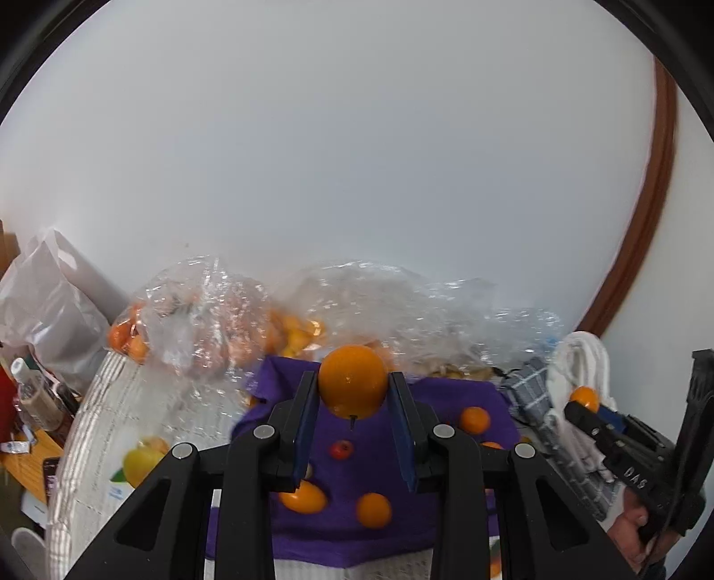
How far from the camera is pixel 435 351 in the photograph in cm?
36.7

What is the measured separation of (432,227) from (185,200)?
0.34 m

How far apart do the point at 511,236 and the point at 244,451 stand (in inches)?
17.85

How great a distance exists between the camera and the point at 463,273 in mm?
411

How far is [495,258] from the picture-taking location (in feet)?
1.32

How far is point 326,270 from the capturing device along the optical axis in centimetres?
35.8

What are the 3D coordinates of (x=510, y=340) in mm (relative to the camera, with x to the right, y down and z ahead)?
(230, 46, 354)

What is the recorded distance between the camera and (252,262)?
36.0 centimetres

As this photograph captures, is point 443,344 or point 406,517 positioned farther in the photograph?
point 443,344

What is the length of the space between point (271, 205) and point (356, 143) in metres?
0.13

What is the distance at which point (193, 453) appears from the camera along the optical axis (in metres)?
0.06

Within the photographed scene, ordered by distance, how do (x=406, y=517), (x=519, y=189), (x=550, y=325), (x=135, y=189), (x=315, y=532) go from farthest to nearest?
(x=550, y=325) > (x=519, y=189) > (x=135, y=189) > (x=406, y=517) > (x=315, y=532)

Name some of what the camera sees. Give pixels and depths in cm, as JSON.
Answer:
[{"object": "orange", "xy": [354, 380], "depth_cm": 10.7}, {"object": "purple cloth", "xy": [446, 397], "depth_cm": 35.3}]

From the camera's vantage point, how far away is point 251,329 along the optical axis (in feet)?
1.00

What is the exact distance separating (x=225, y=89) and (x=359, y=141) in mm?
181

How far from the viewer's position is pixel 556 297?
0.48 meters

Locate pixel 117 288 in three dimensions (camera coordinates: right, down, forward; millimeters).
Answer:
(-415, -36, 351)

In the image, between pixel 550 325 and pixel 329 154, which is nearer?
pixel 329 154
